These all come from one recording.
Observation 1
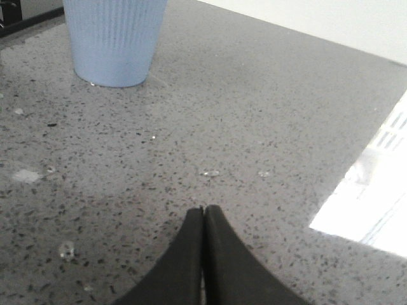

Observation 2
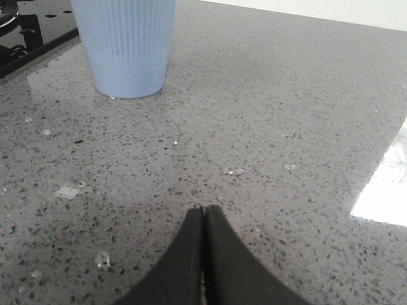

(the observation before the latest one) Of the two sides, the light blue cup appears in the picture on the left.
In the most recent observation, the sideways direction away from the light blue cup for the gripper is right.
